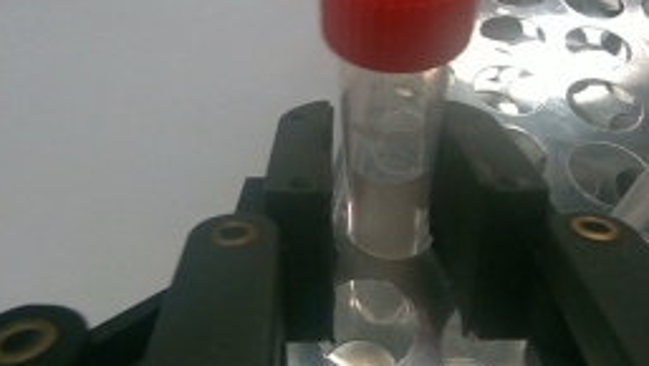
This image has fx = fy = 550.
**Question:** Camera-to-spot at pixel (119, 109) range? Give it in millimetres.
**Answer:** 239

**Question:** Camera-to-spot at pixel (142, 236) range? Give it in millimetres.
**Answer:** 201

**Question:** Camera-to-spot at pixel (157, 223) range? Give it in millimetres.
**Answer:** 204

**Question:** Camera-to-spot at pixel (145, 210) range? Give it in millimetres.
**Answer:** 208

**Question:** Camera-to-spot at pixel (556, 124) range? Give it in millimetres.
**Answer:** 134

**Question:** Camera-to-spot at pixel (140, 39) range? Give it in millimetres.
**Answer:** 268

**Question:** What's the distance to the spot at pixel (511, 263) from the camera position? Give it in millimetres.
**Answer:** 76

